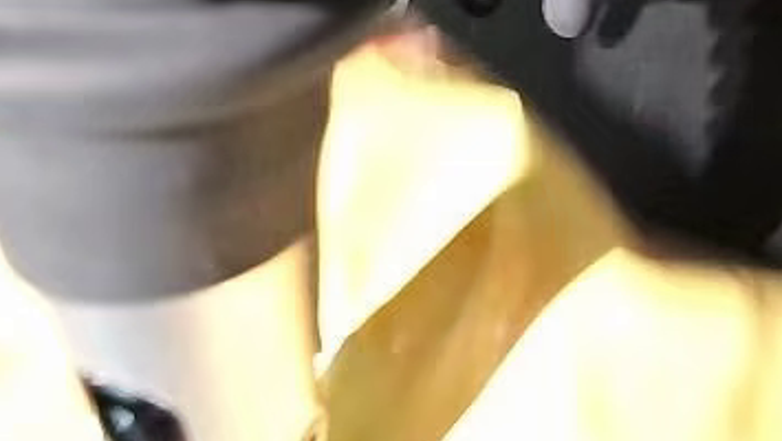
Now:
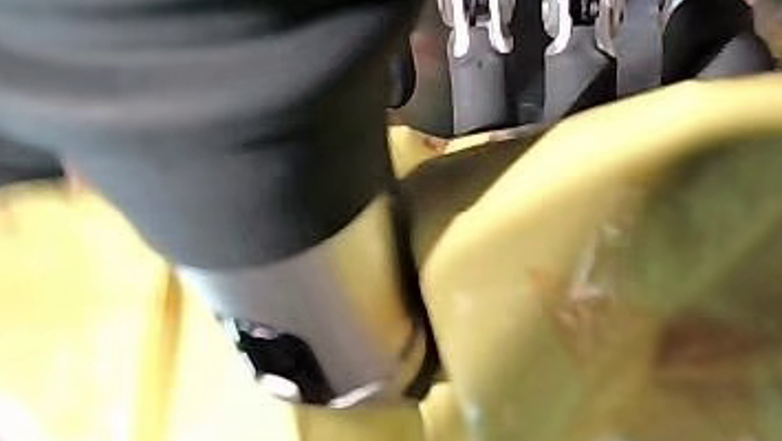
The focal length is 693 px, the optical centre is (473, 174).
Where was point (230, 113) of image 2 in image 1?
moved
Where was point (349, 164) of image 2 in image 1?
on the gripper
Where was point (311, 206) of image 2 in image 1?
on the gripper
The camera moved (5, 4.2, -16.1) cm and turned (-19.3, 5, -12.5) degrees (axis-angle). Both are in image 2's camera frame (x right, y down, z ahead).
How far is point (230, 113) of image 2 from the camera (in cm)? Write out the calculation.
Same point in image 1: it moved, so can't triangulate
Depth ~ 7.5 cm
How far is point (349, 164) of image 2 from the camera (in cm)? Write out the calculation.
Same point in image 1: it moves with the camera, so can't triangulate
Depth ~ 9.0 cm
